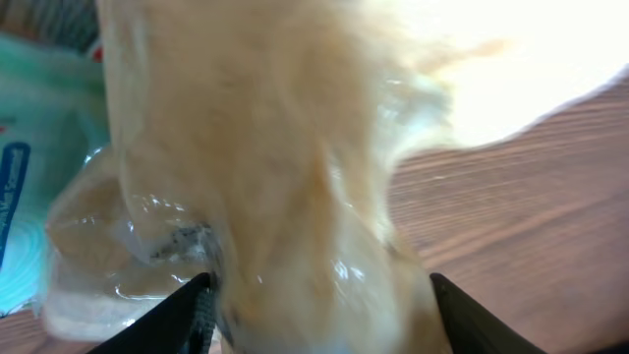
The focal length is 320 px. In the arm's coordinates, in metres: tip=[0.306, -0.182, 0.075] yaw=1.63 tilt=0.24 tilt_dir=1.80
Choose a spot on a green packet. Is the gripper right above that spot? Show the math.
Green packet: at (53, 112)
Going straight down, the gripper lands at: (277, 178)
Gap right in the picture ≈ -0.091 m
Gap up in the picture ≈ 0.040 m
Picture right, in the arm's axes = (cos(yaw), sin(yaw)) = (cos(1.63), sin(1.63)) = (-0.059, 0.998)
Picture up, in the arm's axes = (-sin(yaw), cos(yaw)) = (-0.998, -0.059)
Move = gap right × picture right + gap up × picture up = -0.091 × (-0.059, 0.998) + 0.040 × (-0.998, -0.059) = (-0.035, -0.093) m
New position = tip + move = (0.306, -0.182) + (-0.035, -0.093) = (0.271, -0.275) m
Distance to move = √((-0.035)² + (-0.093)²) = 0.099 m
Lined up (within 0.02 m)? 0.099 ≥ 0.02, so no
